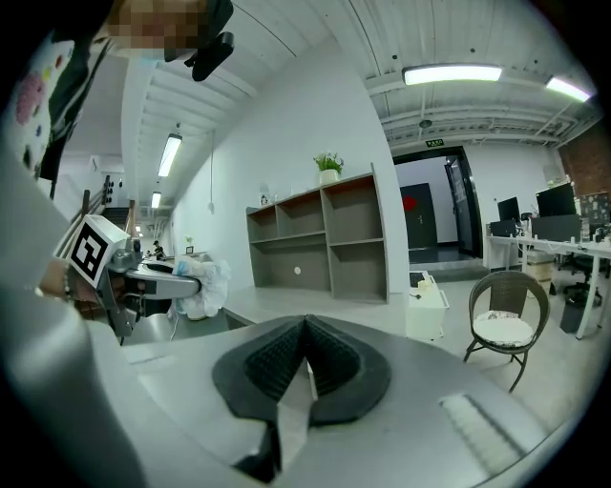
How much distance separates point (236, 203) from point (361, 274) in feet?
4.145

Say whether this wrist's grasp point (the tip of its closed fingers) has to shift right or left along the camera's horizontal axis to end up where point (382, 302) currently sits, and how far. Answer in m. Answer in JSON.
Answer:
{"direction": "right", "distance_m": 0.345}

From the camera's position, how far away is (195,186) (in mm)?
2118

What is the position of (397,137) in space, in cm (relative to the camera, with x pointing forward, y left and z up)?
(226.3, -190.5, 214.4)

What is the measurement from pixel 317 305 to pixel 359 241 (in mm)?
349

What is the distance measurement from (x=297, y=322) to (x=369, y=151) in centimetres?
84.3

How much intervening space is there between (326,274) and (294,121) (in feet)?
3.640

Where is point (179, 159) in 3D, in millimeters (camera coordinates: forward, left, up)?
(2089, 2468, 1640)

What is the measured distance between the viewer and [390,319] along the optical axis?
41.7 cm

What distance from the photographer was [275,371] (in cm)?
6.4

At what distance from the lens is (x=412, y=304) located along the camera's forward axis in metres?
0.783

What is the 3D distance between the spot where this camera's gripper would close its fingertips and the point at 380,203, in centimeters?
57.7

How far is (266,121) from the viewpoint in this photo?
41.03 inches

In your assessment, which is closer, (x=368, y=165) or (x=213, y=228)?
(x=368, y=165)

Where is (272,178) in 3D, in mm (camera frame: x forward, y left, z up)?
(1020, 240, 479)

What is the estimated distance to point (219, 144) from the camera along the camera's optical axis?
1580 mm

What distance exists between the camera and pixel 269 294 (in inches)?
33.39

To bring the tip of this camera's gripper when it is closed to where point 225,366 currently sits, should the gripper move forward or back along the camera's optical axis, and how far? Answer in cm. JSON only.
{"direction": "back", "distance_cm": 6.5}

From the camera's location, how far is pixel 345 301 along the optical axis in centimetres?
63.7

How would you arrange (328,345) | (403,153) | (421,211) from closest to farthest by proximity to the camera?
1. (328,345)
2. (403,153)
3. (421,211)

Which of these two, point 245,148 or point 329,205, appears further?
point 245,148

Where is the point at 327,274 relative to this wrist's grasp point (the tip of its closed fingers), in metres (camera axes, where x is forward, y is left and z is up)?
(0.721, -0.144, -0.140)

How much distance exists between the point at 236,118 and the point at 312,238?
70.86 inches

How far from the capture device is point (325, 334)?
0.259 ft

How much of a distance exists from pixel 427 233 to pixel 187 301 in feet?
19.369

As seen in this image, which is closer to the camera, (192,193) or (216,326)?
(216,326)

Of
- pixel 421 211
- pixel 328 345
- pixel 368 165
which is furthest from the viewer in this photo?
pixel 421 211
